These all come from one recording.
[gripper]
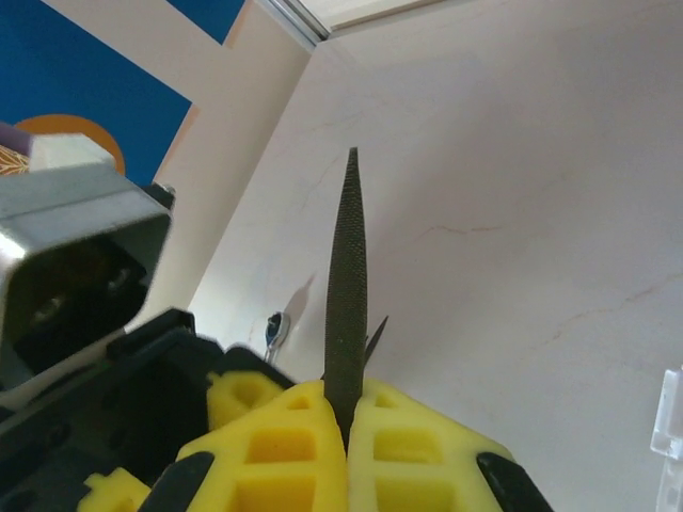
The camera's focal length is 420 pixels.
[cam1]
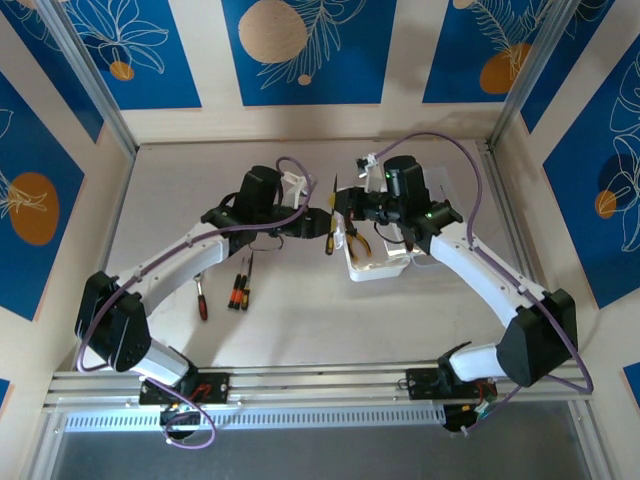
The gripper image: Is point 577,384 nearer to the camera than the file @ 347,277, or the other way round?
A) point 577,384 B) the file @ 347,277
B
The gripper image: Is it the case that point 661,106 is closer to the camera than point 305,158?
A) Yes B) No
A
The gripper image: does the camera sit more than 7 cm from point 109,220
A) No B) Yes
B
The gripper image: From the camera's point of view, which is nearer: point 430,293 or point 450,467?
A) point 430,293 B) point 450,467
B
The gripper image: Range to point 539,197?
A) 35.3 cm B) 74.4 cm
A
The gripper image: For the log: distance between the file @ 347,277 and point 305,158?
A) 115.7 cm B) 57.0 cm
B
